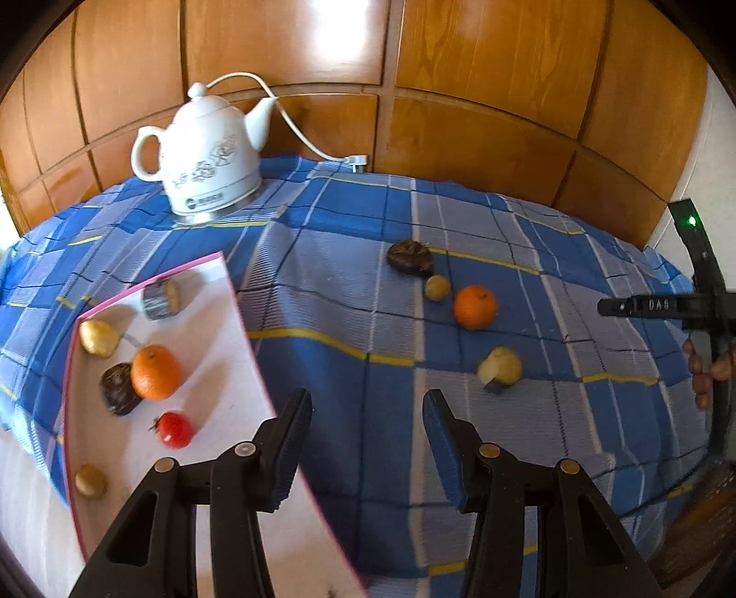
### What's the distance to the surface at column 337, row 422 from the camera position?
17.2cm

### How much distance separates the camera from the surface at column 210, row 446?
15.9cm

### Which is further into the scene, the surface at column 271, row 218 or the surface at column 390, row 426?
the surface at column 271, row 218

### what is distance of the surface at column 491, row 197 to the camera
43.9cm

